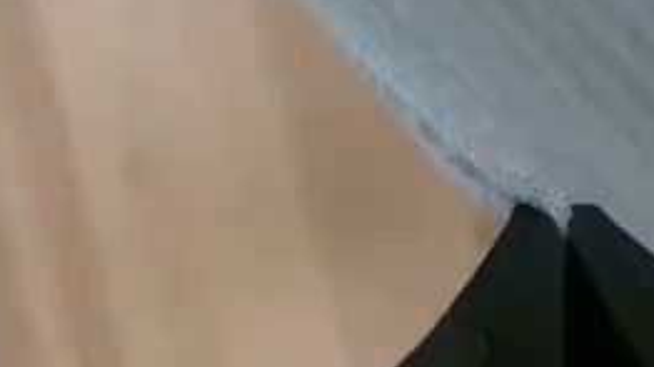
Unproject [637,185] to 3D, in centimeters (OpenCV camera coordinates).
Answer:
(5.5, 0.1, 13.7)

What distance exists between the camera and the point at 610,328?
0.073 metres

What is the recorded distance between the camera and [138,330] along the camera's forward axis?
0.889 feet

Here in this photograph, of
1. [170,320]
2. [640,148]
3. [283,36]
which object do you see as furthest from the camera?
[170,320]

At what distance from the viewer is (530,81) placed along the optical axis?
150 mm

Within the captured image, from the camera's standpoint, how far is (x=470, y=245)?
0.180 m

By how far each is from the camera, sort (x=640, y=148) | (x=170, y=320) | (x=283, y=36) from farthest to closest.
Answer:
(x=170, y=320), (x=283, y=36), (x=640, y=148)

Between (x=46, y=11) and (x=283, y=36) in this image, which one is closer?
(x=283, y=36)

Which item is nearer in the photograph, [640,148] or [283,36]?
[640,148]

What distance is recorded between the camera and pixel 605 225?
93mm

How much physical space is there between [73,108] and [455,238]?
148 millimetres

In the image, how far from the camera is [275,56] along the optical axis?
0.703ft

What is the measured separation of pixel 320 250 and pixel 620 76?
97mm

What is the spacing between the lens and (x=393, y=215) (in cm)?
19.5

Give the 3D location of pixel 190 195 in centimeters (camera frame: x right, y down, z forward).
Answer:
(-3.7, 0.3, 24.5)

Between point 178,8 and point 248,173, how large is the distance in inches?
2.03

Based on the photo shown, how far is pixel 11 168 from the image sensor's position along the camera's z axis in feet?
1.013

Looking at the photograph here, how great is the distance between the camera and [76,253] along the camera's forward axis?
28.9 centimetres

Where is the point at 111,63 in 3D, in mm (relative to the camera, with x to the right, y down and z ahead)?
(-63, -37, 262)

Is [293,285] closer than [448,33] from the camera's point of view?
No

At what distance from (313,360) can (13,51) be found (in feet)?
0.512

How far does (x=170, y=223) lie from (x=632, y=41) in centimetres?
15.5

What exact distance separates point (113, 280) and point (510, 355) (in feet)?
0.737
